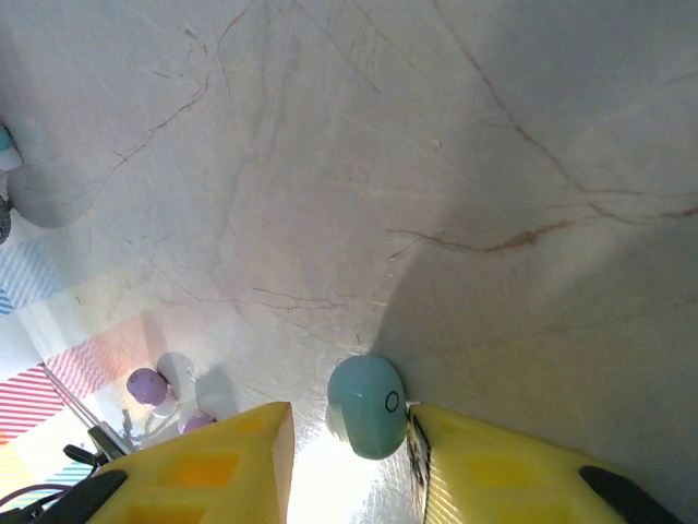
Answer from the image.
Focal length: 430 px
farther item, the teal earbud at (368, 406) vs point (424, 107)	the teal earbud at (368, 406)
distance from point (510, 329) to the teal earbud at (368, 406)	3.3 centimetres
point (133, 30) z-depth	10.3 centimetres
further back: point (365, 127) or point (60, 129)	point (60, 129)
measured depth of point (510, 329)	6.7 centimetres
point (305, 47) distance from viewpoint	7.1 centimetres
